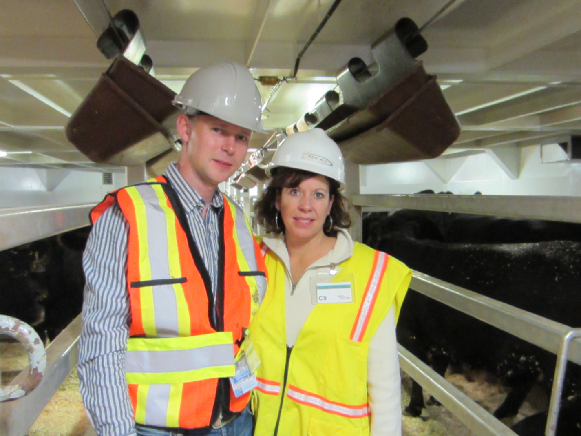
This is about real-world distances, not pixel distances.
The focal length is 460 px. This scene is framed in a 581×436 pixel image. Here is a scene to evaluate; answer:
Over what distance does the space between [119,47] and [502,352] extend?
279cm

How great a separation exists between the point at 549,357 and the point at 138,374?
2585mm

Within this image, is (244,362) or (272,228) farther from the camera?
(272,228)

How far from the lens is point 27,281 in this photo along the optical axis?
3799 millimetres

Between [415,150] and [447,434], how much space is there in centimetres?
180

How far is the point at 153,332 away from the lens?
1.00 metres

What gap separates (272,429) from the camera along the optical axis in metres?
1.30

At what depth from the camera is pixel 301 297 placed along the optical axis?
1.38 m

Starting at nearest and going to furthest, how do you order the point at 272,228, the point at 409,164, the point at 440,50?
1. the point at 272,228
2. the point at 440,50
3. the point at 409,164

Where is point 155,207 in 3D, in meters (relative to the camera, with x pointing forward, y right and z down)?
(1.06, -0.31, -0.02)

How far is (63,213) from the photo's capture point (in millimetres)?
1349

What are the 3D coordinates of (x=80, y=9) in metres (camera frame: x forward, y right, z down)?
(1.72, -0.77, -0.76)

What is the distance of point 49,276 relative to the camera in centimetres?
405

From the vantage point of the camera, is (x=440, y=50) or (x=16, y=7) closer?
(x=16, y=7)

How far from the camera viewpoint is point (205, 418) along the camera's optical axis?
1.04 meters

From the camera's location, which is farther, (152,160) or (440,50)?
(152,160)

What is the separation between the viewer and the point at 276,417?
1307 mm

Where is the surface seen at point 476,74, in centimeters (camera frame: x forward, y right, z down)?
(264, 105, -81)

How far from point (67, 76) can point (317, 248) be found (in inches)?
73.2

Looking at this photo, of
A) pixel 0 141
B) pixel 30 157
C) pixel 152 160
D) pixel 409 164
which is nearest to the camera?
pixel 152 160

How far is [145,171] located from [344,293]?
2523 millimetres

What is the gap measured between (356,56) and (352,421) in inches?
75.7

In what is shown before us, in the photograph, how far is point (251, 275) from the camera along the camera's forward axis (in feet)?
4.06
